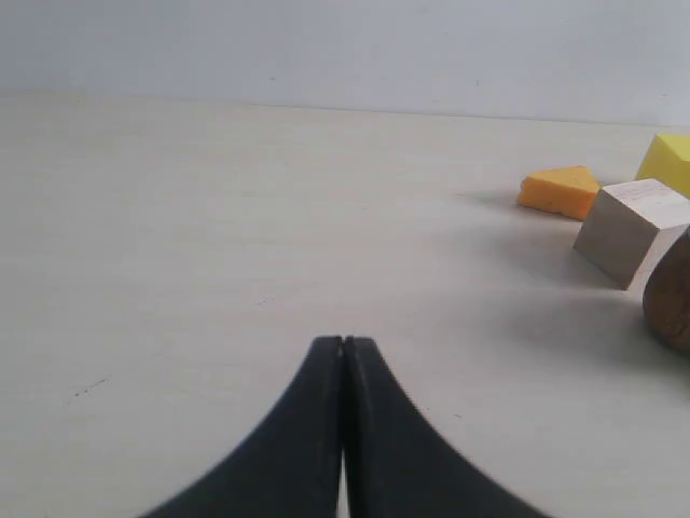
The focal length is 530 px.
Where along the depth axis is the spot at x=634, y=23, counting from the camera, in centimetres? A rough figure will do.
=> That's 63 centimetres.
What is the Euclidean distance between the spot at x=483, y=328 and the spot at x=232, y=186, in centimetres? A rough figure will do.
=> Around 27 centimetres.
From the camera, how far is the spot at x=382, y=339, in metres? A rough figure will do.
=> It's roughly 0.35 metres from the lens.
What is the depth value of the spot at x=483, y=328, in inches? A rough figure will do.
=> It's roughly 14 inches from the lens.
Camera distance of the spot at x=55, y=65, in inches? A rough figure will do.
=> I'd say 25 inches.
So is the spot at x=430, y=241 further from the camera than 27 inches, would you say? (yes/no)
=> no
